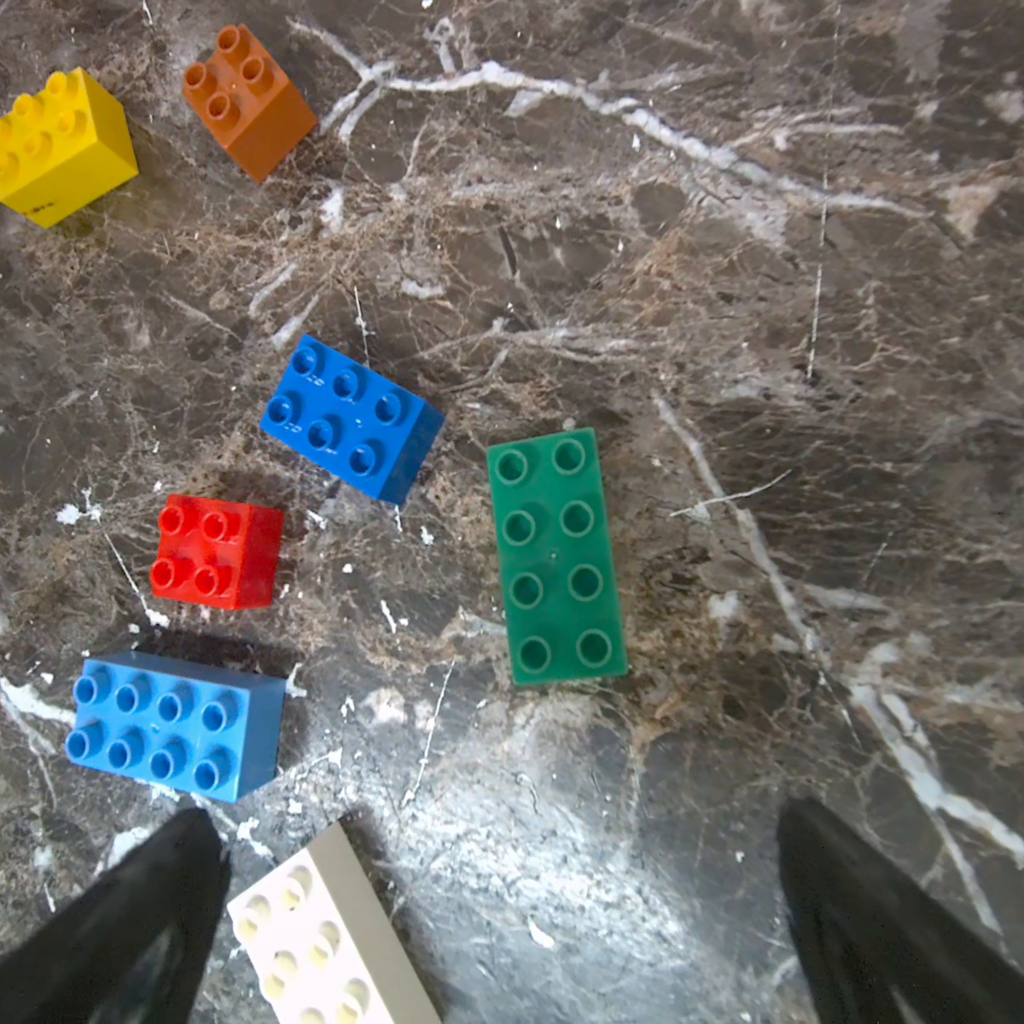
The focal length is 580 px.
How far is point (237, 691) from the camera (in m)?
0.178
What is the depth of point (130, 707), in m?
0.184
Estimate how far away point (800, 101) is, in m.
0.175
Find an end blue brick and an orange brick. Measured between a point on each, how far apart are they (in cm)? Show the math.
End blue brick: at (357, 424), depth ~ 17.7 cm
Orange brick: at (243, 97), depth ~ 19.9 cm
Difference in the image plane ~ 11.8 cm
Depth difference = 19.9 - 17.7 = 2.2 cm
Total distance = sqrt(difference in the image plane**2 + depth difference**2) = sqrt(11.8**2 + 2.2**2) = 12.0 cm
